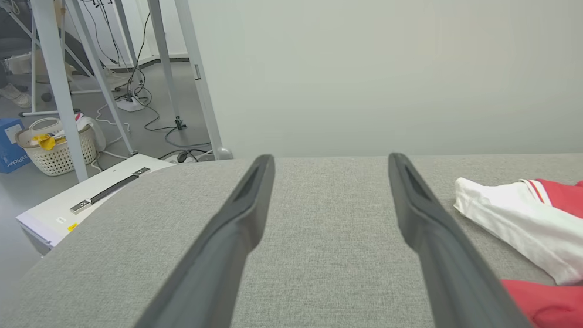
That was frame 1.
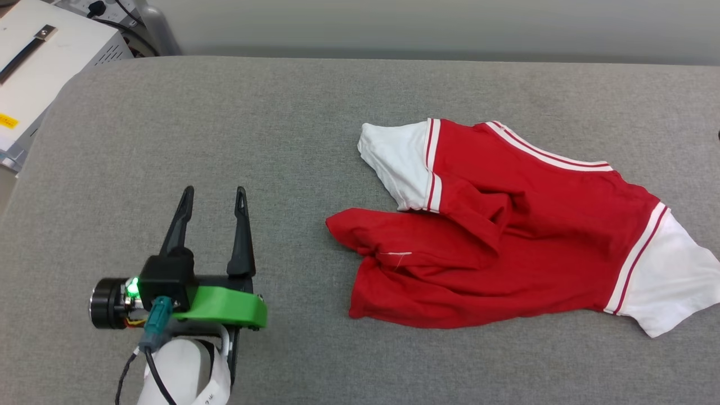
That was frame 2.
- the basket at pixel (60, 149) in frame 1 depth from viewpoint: 106.7 cm
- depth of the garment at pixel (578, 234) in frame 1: 19.2 cm
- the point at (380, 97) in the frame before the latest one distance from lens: 54.7 cm
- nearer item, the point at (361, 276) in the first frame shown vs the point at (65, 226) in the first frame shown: the point at (361, 276) in the first frame shown
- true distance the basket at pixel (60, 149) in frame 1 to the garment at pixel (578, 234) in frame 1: 135.7 cm
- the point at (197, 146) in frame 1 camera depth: 121.6 cm
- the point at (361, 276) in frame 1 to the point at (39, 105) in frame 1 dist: 232.2 cm
